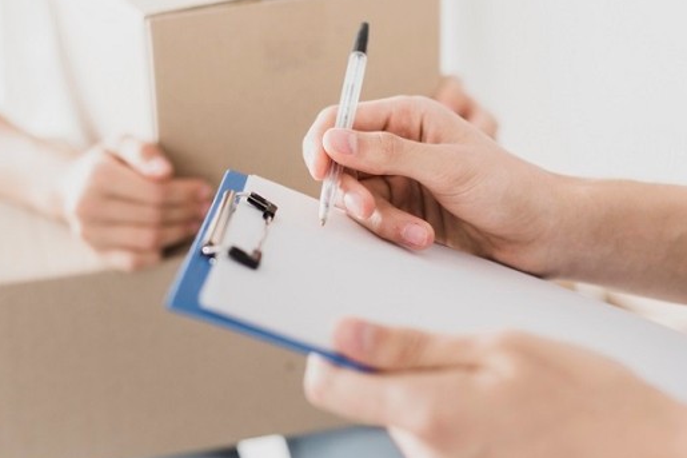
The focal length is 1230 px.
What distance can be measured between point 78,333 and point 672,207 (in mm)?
463

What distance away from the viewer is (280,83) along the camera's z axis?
3.16 ft

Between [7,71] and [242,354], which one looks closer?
[242,354]

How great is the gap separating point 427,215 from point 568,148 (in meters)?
0.58

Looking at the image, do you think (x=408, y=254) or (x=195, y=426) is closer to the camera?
(x=408, y=254)

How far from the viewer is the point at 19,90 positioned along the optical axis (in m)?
1.30

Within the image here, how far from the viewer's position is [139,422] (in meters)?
1.01

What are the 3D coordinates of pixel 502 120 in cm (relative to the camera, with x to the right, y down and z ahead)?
(19, -13, 150)

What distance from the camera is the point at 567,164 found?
1.38m

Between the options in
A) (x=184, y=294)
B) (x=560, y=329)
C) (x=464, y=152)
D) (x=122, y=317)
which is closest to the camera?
(x=184, y=294)

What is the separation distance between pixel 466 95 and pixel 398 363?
61 cm

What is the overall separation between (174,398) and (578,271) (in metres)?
0.37

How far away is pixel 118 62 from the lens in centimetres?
98

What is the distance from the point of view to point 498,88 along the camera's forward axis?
149cm

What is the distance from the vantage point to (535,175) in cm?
79

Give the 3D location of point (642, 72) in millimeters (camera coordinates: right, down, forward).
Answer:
(299, -156, 1227)

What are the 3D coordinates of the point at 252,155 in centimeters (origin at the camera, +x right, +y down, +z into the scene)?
(-7, -6, 98)

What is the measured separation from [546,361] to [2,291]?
1.82 feet

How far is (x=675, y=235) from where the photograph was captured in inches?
32.2

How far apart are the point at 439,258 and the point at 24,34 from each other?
0.69 m

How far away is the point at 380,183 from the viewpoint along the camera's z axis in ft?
2.61

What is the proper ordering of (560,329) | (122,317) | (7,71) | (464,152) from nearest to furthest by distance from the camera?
(560,329)
(464,152)
(122,317)
(7,71)
